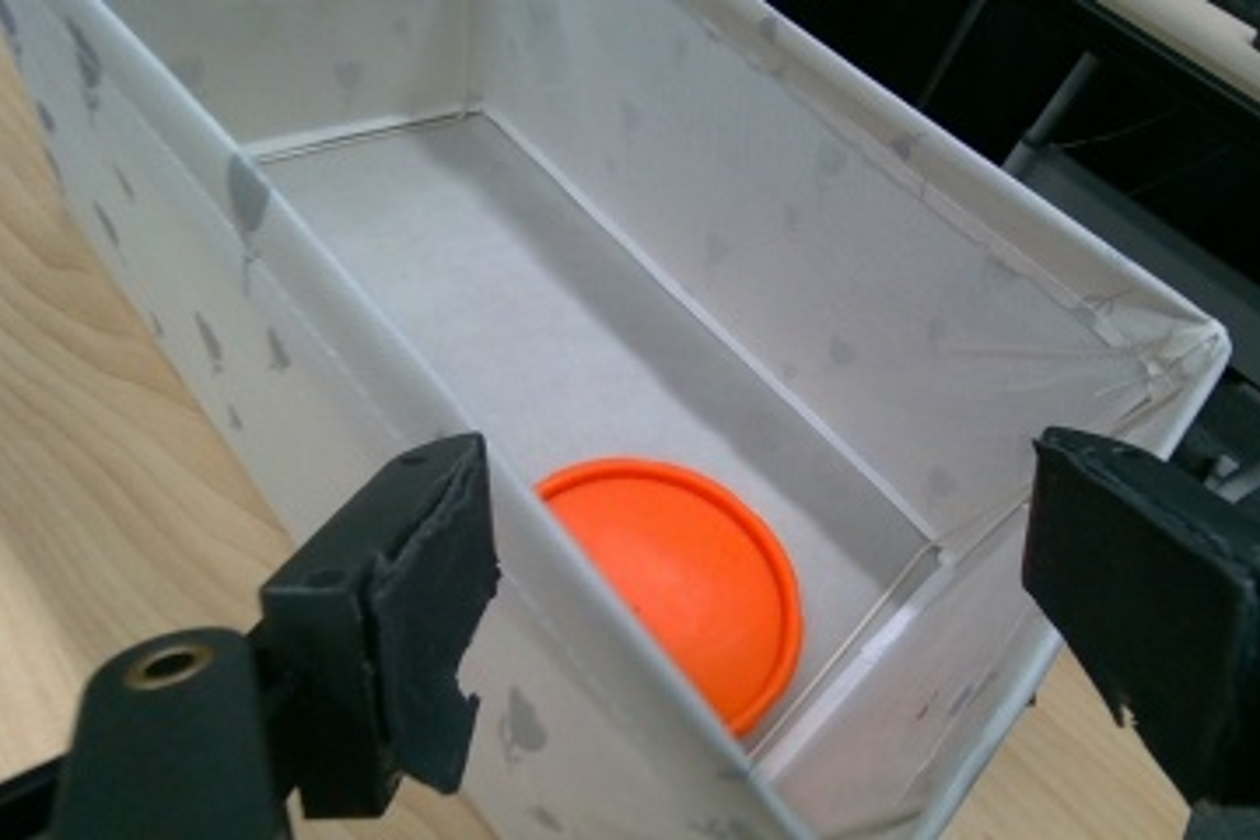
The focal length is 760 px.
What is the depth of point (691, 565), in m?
0.364
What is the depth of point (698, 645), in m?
0.343
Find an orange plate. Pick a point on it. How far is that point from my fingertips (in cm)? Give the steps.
Where the fingertips would meet: at (759, 464), depth ≈ 11.2 cm
Orange plate: at (687, 551), depth ≈ 36.8 cm
Ahead = object depth - fingertip depth = 36.8 - 11.2 = 25.6 cm
Right of the fingertips ≈ -1.4 cm
Down from the fingertips ≈ 5.7 cm
Total distance = √(ahead² + right² + down²) = √(25.6² + (-1.4)² + 5.7²) = 26.3 cm
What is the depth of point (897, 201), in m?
0.373
